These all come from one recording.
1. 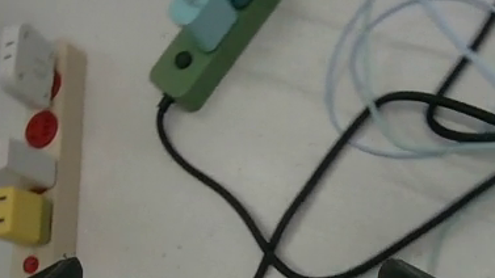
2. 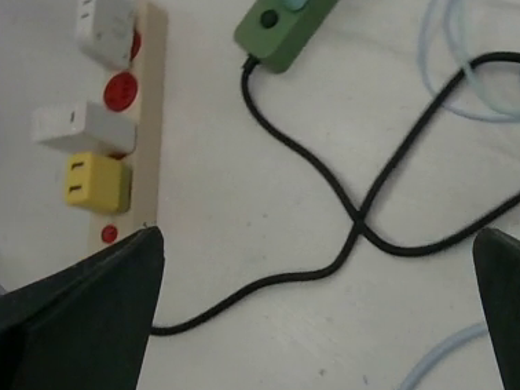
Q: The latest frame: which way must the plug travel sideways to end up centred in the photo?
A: right
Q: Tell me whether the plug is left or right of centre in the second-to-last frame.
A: left
